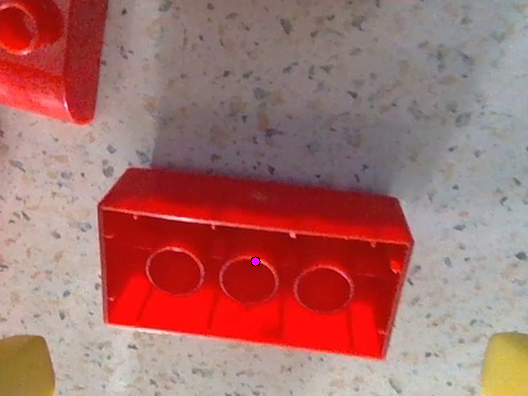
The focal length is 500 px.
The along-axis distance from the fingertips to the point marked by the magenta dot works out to 2.3 centimeters.
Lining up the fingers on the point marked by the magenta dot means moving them 0.2 centimeters left and 0.5 centimeters up.
